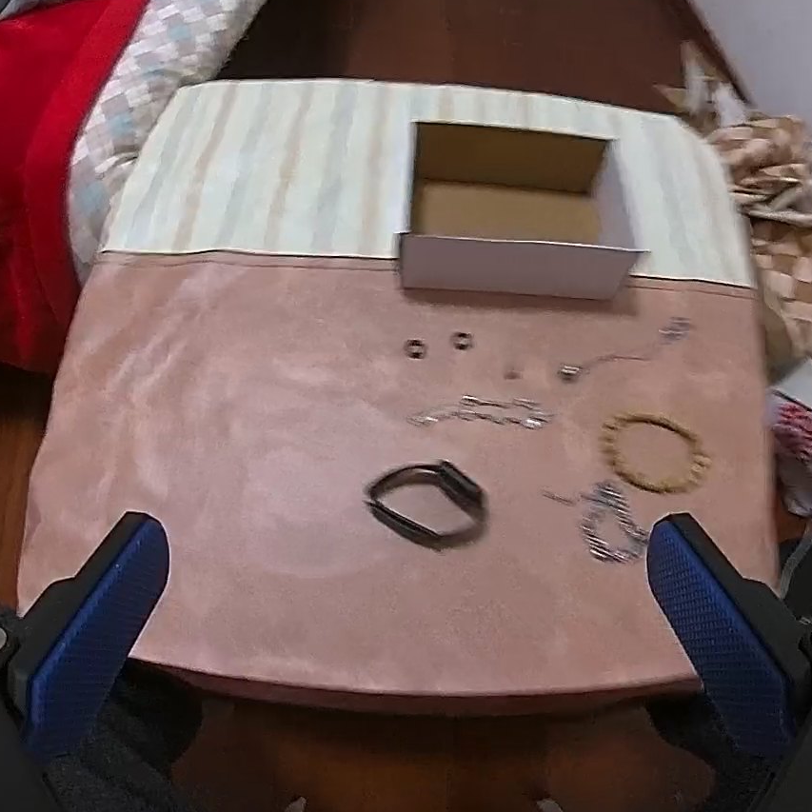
### which way does the striped cloth at [244, 166] need to move to get to the cardboard box at [507, 208]? left or right?
right

### Quick one: the cardboard box at [507, 208] narrower than 400 mm? Yes or no?
Yes.

